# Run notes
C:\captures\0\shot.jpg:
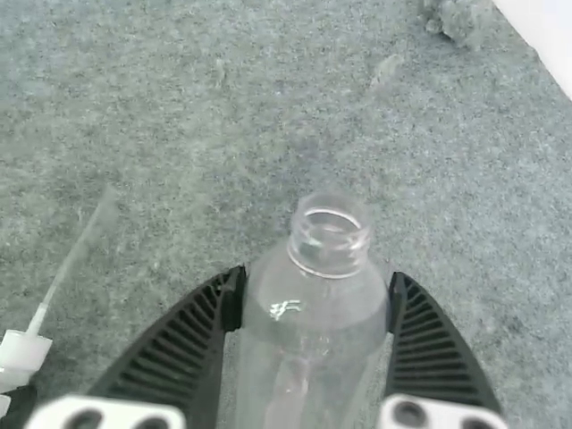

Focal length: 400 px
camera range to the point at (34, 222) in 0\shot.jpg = 25 centimeters
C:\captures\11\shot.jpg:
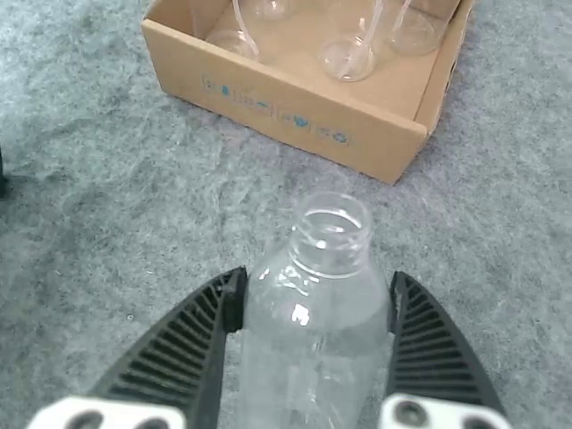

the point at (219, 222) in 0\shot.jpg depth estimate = 27 centimeters
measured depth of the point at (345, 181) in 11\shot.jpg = 24 centimeters
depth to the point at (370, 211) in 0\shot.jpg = 30 centimeters
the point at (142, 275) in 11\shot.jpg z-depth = 21 centimeters
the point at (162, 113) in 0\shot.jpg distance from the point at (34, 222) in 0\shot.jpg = 11 centimeters
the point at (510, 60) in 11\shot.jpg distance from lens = 29 centimeters
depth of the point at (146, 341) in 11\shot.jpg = 9 centimeters
